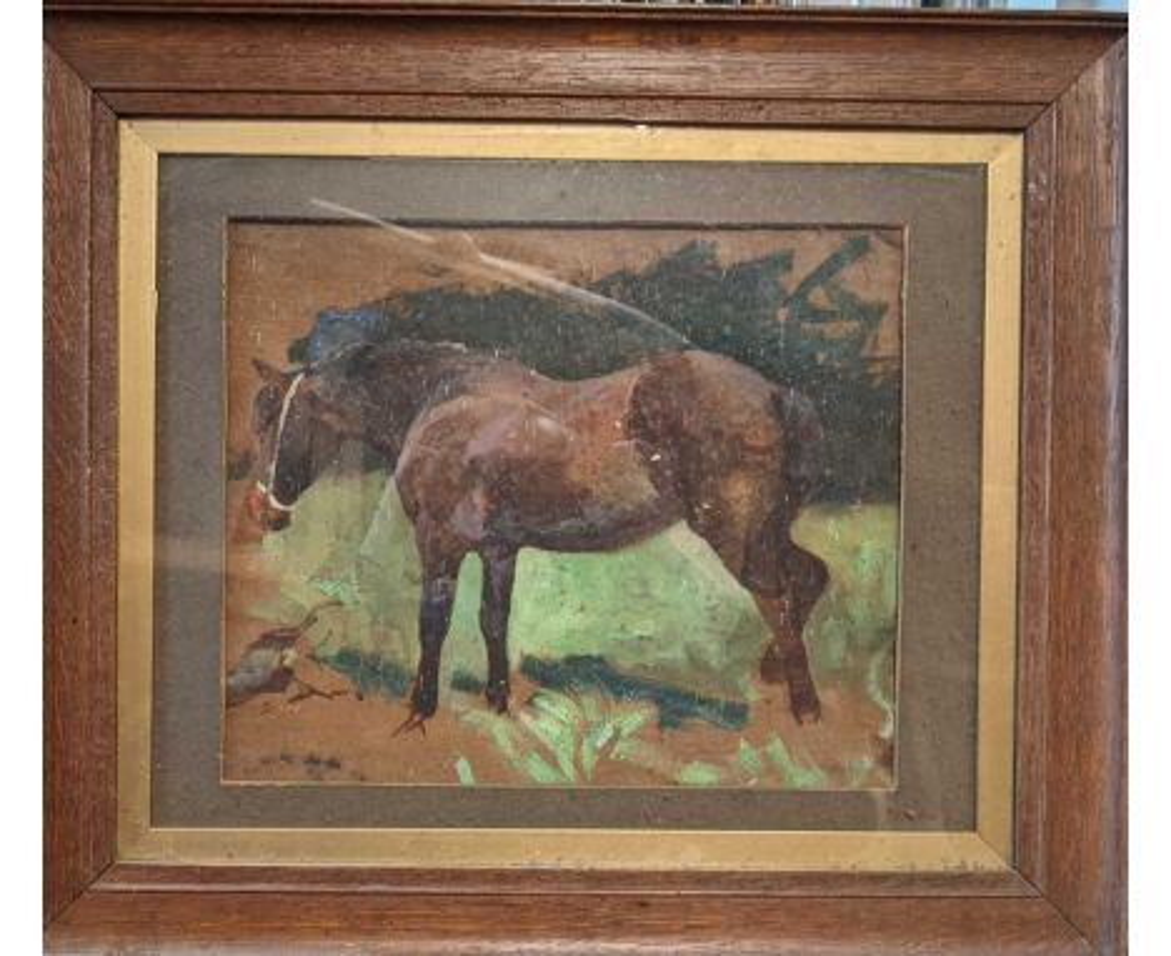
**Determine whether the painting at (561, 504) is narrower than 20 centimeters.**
no

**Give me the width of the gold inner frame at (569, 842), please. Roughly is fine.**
43 centimeters

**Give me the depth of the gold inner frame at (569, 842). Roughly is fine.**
97 centimeters

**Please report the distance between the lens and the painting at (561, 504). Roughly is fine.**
97 centimeters

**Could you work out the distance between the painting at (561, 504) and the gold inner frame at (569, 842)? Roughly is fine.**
16 centimeters

